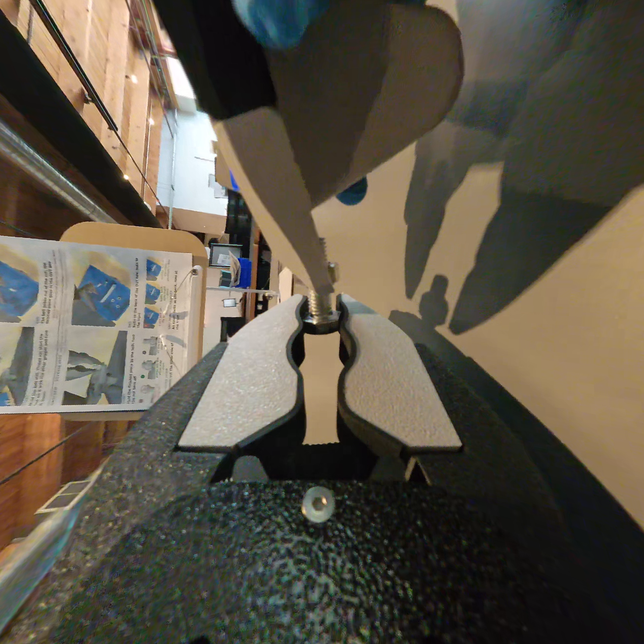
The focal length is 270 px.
**Which is closer: the surface at x=541, y=450, the bolt seen at x=320, y=310?**
The surface at x=541, y=450

**Estimate the camera's range to the surface at x=417, y=143. Use millimeters.**
137 millimetres

**Distance of the surface at x=477, y=366 from the lens in millimeters?**
96 millimetres

**depth of the surface at x=536, y=406
Use millimeters.**
77 millimetres

